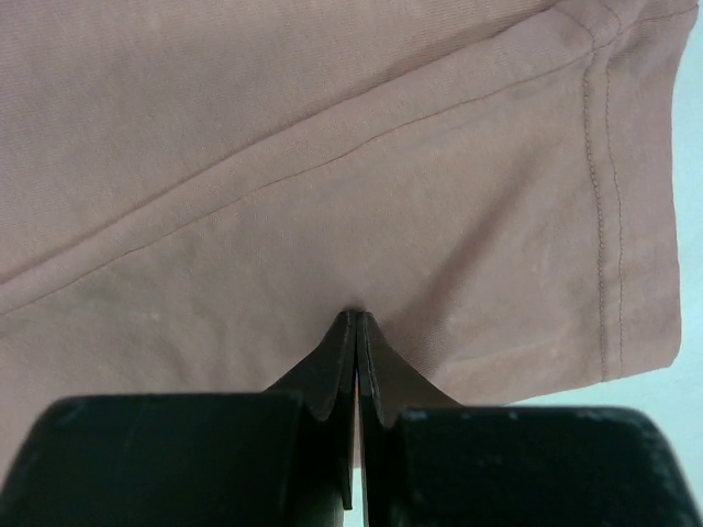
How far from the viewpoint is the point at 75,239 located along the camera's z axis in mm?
120

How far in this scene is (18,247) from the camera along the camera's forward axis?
118mm

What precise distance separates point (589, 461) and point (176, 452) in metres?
0.03

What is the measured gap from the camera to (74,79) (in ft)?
0.35

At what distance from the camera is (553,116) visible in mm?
134

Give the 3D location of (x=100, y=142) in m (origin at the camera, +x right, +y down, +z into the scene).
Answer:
(-0.069, -0.034, 0.113)

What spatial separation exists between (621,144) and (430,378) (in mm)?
104

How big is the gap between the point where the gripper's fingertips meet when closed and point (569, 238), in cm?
8.1

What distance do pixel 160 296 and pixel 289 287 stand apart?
40mm

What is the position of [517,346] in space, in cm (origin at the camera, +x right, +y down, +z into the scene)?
(6.1, 2.9, 16.7)

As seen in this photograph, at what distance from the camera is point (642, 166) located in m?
0.15

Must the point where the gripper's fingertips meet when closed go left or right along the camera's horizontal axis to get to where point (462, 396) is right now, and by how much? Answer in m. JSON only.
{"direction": "right", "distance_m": 0.043}

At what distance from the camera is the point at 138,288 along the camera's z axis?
0.13m

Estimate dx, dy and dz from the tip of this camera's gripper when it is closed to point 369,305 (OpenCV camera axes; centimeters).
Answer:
(0.5, -0.6, -0.1)

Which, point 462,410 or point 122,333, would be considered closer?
point 462,410

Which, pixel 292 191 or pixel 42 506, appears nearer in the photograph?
pixel 42 506

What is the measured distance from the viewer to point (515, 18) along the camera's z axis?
0.394 feet

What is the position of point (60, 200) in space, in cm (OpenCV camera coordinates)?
(-8.1, -1.9, 11.6)

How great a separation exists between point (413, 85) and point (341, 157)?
29 mm

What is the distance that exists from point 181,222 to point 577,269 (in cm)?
13.7

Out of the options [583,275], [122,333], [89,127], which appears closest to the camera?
[89,127]

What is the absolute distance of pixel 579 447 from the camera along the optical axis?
32 millimetres

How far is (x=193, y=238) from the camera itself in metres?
0.13

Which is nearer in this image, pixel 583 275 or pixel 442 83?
pixel 442 83

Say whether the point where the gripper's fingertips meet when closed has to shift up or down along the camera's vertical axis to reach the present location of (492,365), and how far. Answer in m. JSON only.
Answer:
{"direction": "down", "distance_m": 0.019}

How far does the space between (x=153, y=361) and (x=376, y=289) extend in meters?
0.08

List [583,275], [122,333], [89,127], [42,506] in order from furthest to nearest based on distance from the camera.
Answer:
[583,275] > [122,333] > [89,127] > [42,506]
